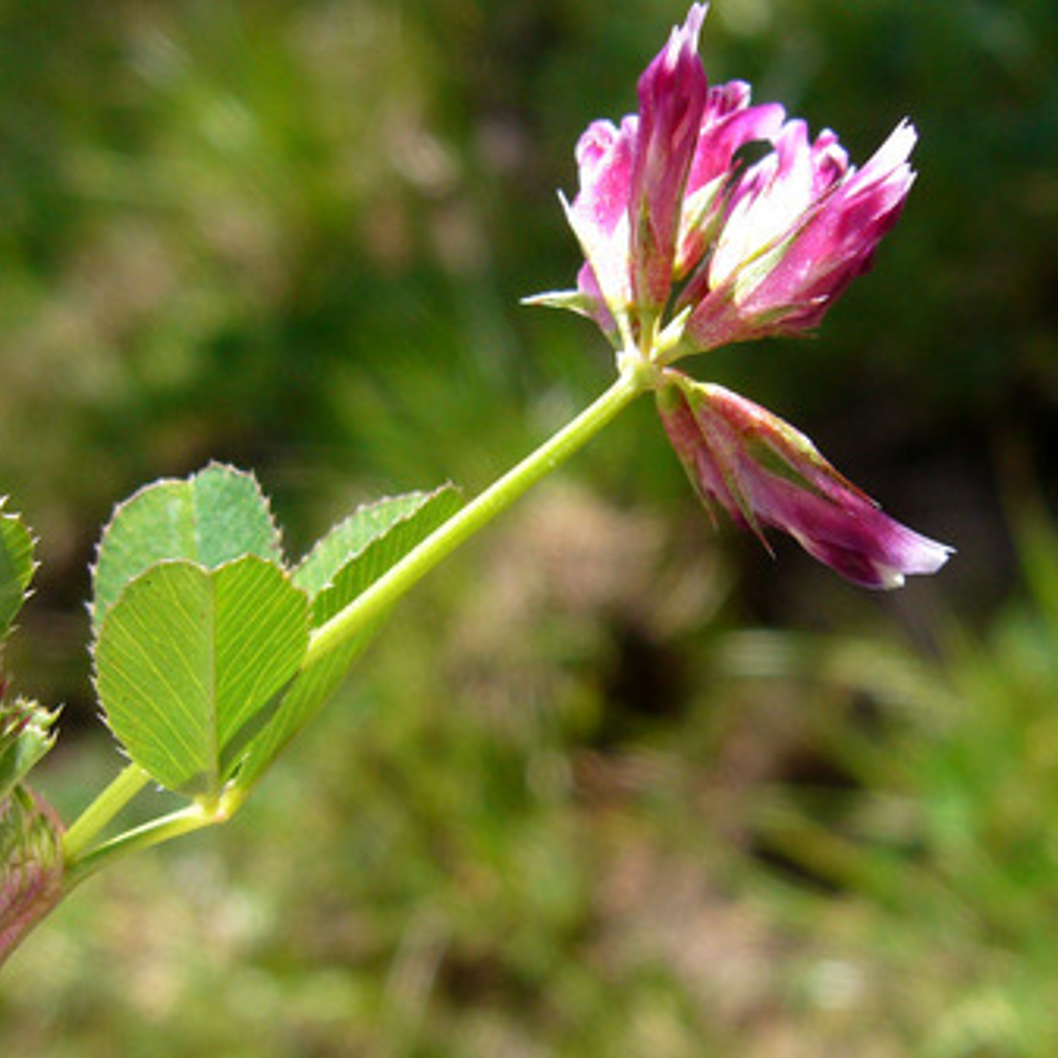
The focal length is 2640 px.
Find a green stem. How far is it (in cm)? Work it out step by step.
Pixel: (350, 626)
Endpoints: (67, 871), (645, 375)
Apparent size = sqrt((645 - 67)^2 + (871 - 375)^2) = 762 px
Physical size: about 2.7 cm
Depth = focal length * physical size / apparent size = 2640 * 2.7 / 762 = 9.4 cm
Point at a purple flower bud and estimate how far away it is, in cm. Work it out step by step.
Pixel: (786, 485)
Endpoints: (657, 397), (933, 572)
Apparent size = sqrt((933 - 657)^2 + (572 - 397)^2) = 327 px
Physical size: about 1.3 cm
Depth = focal length * physical size / apparent size = 2640 * 1.3 / 327 = 10.5 cm
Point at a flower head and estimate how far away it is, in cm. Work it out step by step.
Pixel: (729, 277)
Endpoints: (673, 32), (849, 579)
Apparent size = sqrt((849 - 673)^2 + (579 - 32)^2) = 575 px
Physical size: about 2.3 cm
Depth = focal length * physical size / apparent size = 2640 * 2.3 / 575 = 10.6 cm
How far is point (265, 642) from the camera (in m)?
0.101
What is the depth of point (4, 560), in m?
0.099
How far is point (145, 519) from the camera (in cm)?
11.4
